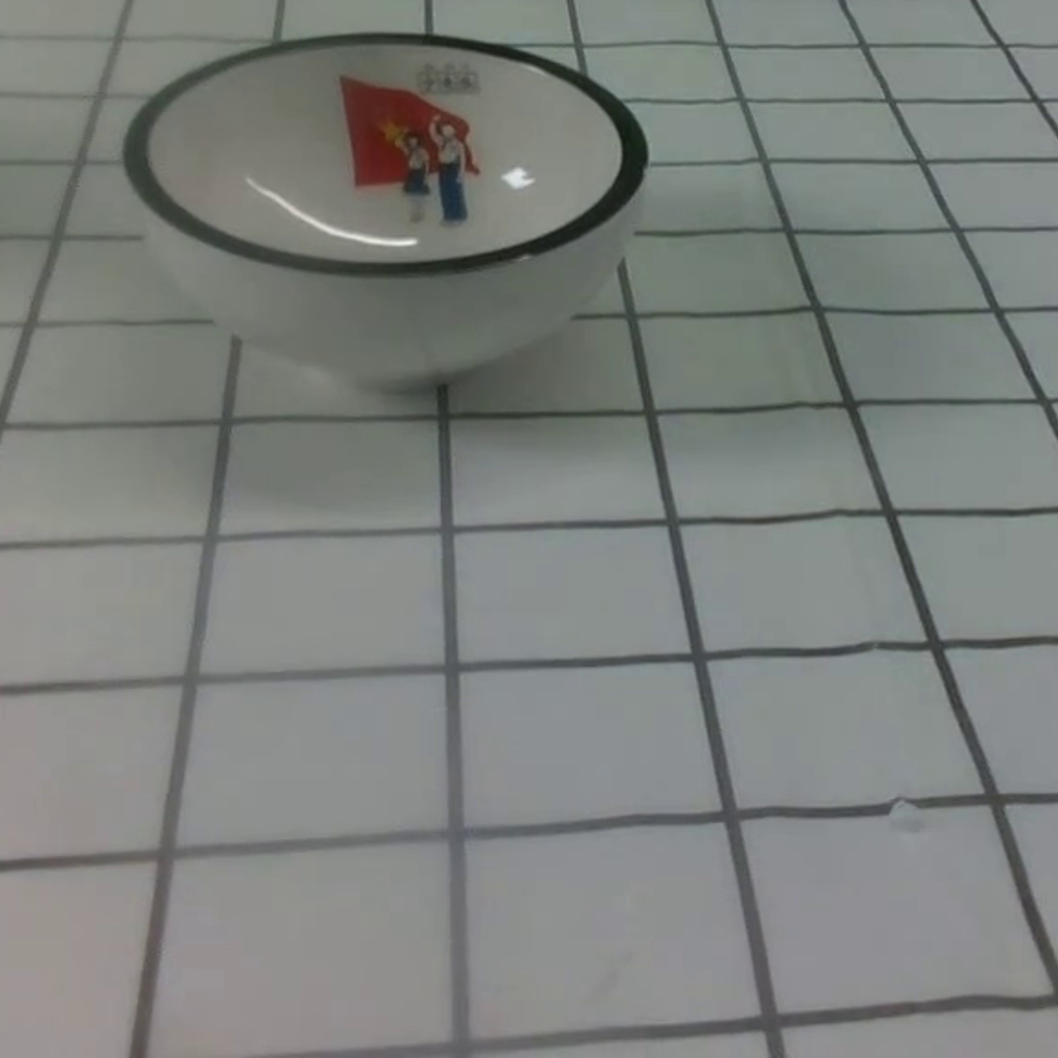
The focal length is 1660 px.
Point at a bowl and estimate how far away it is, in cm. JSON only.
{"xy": [384, 179], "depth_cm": 42.1}
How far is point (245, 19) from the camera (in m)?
0.55
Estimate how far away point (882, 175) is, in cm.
49.4
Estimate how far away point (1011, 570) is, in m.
0.35
